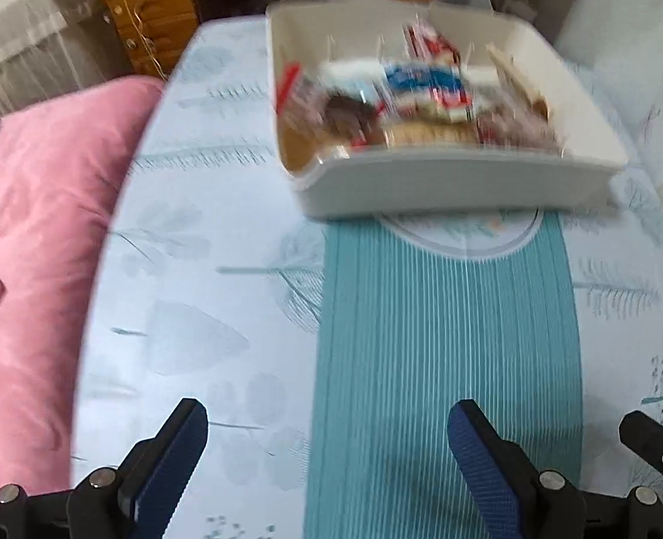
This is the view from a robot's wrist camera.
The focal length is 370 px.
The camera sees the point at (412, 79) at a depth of 308 mm.
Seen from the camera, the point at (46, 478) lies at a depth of 327 mm.
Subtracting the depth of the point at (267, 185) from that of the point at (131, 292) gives -42 mm.
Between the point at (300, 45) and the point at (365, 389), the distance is 369 mm.
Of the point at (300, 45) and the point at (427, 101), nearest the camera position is the point at (427, 101).
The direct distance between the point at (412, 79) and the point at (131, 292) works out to 317 mm.
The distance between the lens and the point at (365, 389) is 247 mm.
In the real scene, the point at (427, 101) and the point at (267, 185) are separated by 155 mm, point to point.
